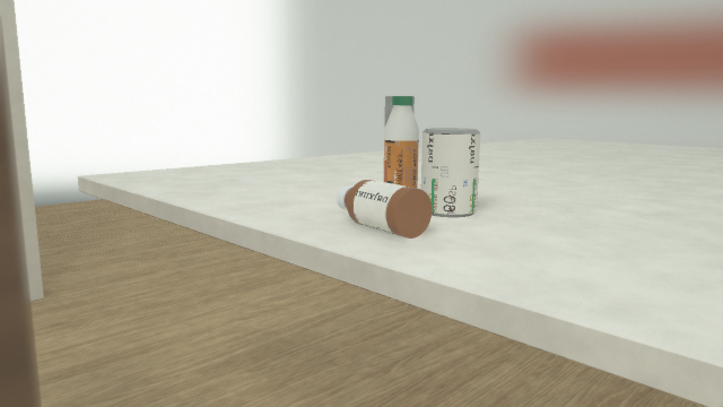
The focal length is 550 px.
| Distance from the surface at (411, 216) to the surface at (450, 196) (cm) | 12.4 |
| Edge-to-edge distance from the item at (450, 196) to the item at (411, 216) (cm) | 7.2 |
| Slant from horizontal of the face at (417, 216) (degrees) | 90 |
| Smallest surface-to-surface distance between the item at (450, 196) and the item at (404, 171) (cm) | 3.4 |
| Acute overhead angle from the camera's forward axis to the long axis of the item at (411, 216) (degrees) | 38 |
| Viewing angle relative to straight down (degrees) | 80 |
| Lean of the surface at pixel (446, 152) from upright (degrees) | 0 |
